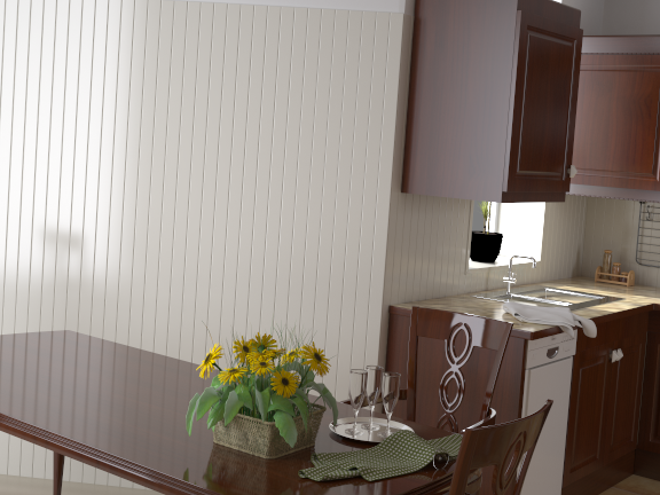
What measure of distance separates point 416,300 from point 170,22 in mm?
1485

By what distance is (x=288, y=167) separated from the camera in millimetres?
3925

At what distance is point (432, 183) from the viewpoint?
3.87m

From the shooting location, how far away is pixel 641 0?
17.0ft

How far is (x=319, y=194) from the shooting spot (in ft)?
12.9

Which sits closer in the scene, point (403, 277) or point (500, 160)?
point (500, 160)

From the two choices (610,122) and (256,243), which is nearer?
(256,243)

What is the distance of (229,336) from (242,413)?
1753 millimetres

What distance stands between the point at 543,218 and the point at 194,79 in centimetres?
198

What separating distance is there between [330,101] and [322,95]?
0.04m

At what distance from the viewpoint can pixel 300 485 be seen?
2020mm

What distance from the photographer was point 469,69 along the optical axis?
3.76m

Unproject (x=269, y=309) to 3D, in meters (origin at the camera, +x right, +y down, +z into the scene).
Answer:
(-0.24, 0.24, 3.99)

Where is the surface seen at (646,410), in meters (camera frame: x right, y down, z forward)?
(1.44, 0.74, 4.68)

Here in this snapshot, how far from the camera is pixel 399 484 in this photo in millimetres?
2072

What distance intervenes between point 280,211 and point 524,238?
1.62m

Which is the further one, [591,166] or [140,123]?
[591,166]

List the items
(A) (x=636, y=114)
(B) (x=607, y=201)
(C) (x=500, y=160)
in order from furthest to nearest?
(B) (x=607, y=201) → (A) (x=636, y=114) → (C) (x=500, y=160)

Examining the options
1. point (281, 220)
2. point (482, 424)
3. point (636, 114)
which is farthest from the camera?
point (636, 114)

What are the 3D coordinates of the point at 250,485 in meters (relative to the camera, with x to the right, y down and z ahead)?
(-0.16, 0.46, 2.00)

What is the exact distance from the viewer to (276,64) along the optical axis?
3.89 metres

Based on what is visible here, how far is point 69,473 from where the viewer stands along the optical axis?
4.12 m

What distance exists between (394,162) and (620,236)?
191 cm
